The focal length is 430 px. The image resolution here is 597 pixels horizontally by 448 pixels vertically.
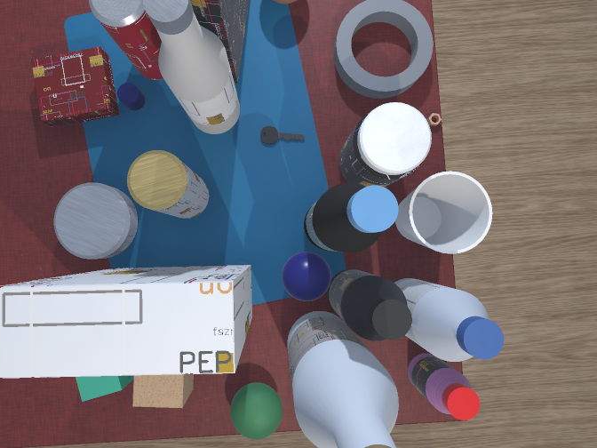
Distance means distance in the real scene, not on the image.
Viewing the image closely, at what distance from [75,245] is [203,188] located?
0.154 metres

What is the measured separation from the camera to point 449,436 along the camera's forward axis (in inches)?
55.44

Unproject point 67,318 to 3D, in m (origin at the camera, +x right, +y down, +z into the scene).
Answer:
(-0.153, 0.063, 0.277)

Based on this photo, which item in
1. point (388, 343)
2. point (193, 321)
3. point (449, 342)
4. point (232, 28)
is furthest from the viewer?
point (388, 343)

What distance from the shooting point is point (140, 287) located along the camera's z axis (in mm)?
280

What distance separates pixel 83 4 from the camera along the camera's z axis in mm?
507

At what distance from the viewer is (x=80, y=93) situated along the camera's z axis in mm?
473

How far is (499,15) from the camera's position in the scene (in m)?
1.481

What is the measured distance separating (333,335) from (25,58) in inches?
18.93

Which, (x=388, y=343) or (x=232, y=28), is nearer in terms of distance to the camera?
(x=232, y=28)

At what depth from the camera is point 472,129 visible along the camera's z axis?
1458 mm

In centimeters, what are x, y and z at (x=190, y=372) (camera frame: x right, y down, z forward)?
(-7.1, 9.8, 28.0)

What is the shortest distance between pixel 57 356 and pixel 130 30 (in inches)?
11.30

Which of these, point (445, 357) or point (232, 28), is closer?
point (445, 357)

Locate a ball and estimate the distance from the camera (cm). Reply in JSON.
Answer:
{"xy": [256, 411], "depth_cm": 44.2}

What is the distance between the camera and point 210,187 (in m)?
0.504

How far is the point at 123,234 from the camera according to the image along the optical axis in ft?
1.519

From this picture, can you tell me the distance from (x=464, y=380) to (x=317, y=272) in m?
0.175

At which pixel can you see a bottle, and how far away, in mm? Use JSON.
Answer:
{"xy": [449, 322], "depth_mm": 358}
